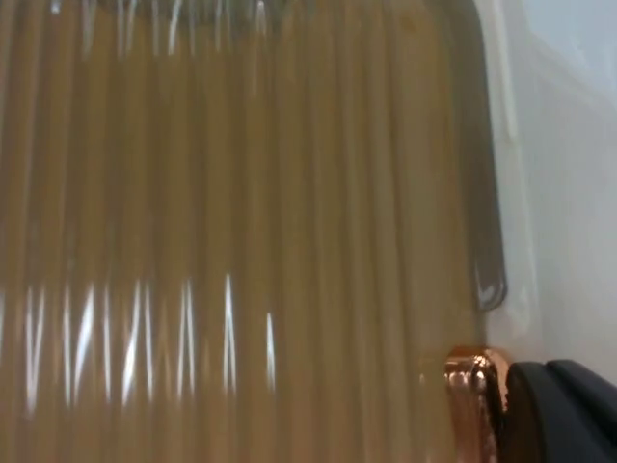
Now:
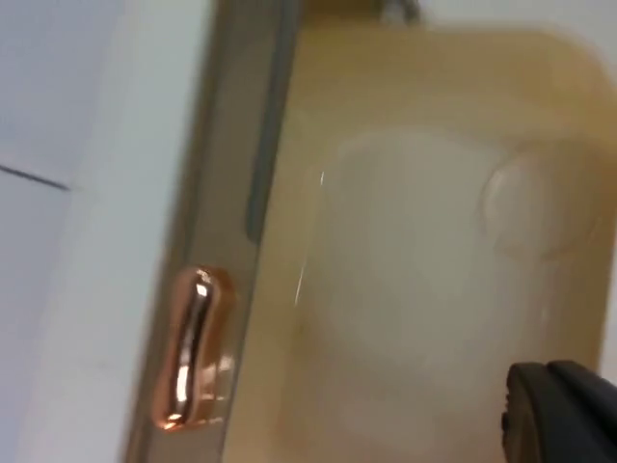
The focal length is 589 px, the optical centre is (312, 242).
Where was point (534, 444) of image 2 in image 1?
on the gripper
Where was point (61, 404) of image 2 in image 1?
out of view
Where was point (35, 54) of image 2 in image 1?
out of view
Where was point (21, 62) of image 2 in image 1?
out of view
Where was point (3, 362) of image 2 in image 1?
out of view
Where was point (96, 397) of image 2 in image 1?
out of view
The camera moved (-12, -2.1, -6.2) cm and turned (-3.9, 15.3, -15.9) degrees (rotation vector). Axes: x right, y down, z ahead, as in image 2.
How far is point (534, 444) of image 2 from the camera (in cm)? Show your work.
In image 1: it moves with the camera, so can't triangulate
Estimated depth ≈ 10.2 cm
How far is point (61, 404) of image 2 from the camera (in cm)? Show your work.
In image 1: out of view, so can't triangulate
Estimated depth ≈ 49.7 cm
